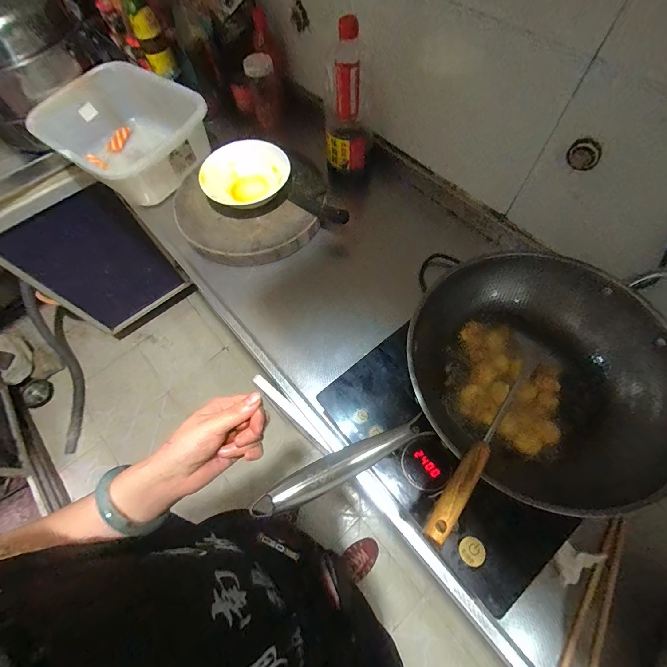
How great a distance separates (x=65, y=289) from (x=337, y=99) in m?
1.13

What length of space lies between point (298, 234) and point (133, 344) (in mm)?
1143

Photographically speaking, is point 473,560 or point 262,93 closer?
point 473,560

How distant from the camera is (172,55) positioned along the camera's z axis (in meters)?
0.86

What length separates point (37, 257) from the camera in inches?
41.34

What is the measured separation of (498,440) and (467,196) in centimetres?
51.0

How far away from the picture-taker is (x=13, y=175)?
2.937 ft

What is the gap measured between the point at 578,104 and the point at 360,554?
48.71 inches

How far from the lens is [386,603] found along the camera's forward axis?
108.9 centimetres

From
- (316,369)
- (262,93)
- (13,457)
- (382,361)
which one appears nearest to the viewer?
(382,361)

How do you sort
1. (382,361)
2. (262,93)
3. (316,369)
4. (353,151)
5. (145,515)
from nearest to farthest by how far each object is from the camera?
(145,515) < (382,361) < (316,369) < (353,151) < (262,93)

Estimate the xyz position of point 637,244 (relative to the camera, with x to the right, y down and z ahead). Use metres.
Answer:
(0.500, -0.147, 0.554)

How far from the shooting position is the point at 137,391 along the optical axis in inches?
52.80

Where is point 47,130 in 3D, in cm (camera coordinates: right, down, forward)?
(-70.5, -50.1, 81.4)

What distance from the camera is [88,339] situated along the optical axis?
1463 millimetres

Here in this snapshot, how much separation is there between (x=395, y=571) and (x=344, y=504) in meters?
0.26

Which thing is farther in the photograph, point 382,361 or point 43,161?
point 43,161

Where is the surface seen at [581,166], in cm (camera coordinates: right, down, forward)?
(37.8, -25.6, 51.1)

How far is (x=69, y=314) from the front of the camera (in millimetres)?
1447

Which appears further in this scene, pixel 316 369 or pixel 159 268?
pixel 159 268

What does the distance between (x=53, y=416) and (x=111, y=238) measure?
0.83m

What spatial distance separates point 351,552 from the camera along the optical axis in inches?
43.27

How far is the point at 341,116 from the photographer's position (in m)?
0.67
